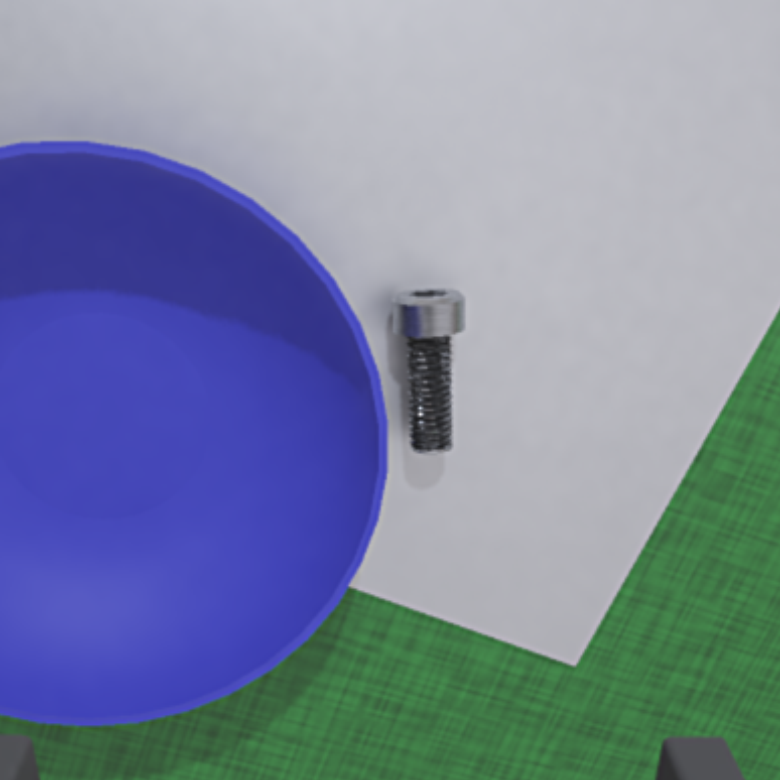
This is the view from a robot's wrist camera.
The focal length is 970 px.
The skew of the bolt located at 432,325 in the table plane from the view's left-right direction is 88°.
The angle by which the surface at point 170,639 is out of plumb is 40°.
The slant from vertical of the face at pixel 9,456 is 89°.
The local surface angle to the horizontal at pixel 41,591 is 37°.
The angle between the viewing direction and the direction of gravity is 18°.
